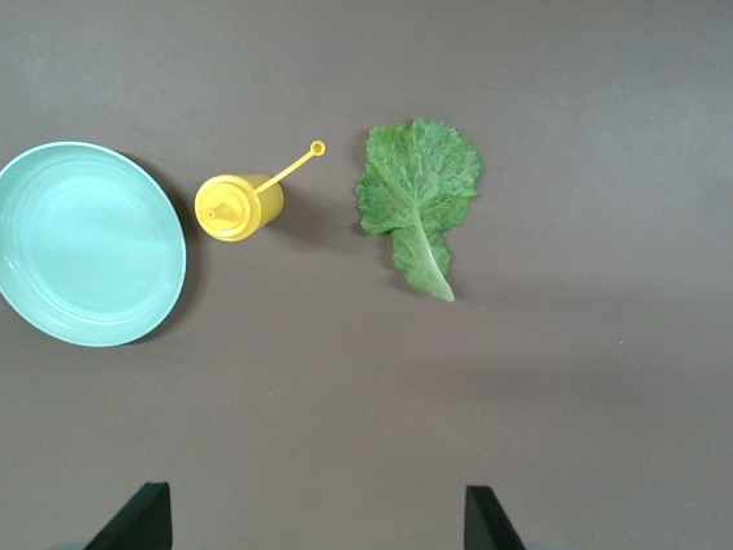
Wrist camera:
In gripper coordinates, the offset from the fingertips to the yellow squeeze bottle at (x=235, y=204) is 7.0 cm to the left, 11.3 cm up and 19.7 cm forward.
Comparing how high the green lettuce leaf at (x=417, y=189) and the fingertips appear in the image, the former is higher.
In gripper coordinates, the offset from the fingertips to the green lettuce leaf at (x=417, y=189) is 7.2 cm to the right, 14.0 cm up and 32.2 cm forward.
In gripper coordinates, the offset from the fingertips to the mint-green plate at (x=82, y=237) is 25.7 cm to the left, 9.7 cm up and 34.8 cm forward.
